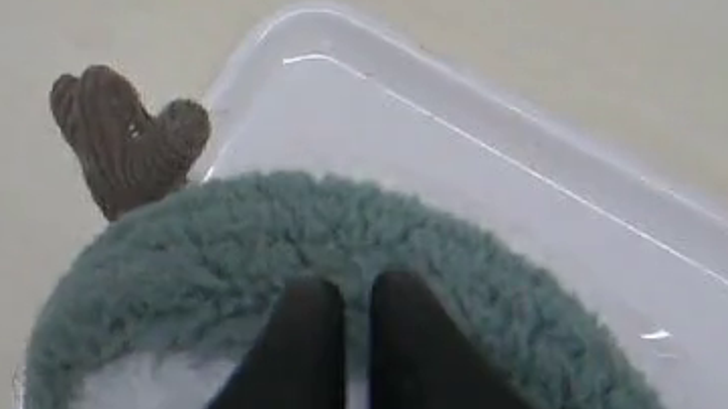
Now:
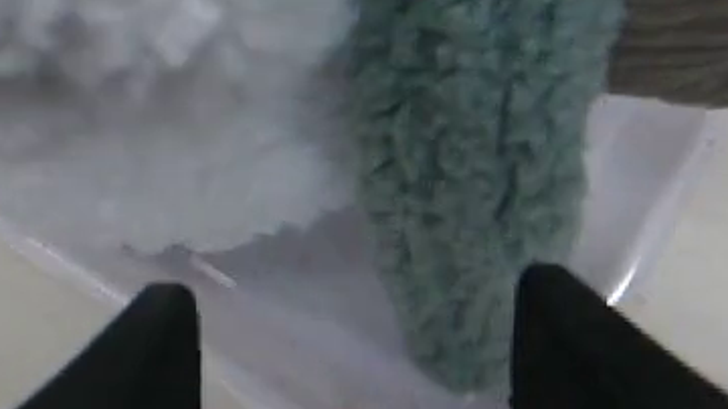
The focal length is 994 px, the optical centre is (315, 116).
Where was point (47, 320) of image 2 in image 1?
out of view
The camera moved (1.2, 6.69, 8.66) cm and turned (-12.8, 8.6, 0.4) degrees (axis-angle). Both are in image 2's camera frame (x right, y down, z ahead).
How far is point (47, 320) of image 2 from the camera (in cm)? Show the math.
Same point in image 1: out of view, so can't triangulate
Depth by eye ≈ 24.9 cm
